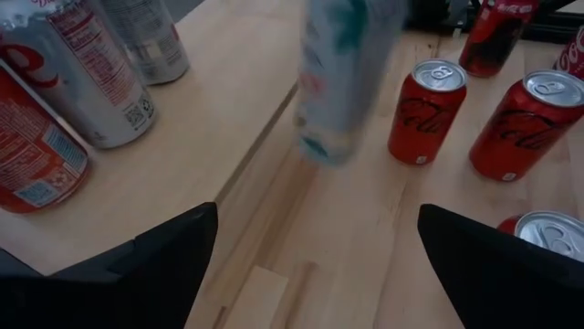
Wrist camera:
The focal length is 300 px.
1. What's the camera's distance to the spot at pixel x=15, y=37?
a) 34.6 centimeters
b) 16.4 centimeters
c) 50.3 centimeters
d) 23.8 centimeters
b
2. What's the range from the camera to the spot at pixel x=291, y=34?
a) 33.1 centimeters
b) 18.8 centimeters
a
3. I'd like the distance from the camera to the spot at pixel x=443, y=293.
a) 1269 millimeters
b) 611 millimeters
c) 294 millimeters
c
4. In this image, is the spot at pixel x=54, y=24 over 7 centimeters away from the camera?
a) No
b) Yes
b
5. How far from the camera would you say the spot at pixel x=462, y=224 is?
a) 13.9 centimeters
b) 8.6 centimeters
b
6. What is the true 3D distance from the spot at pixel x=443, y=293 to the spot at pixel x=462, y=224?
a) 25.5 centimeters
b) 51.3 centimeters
a
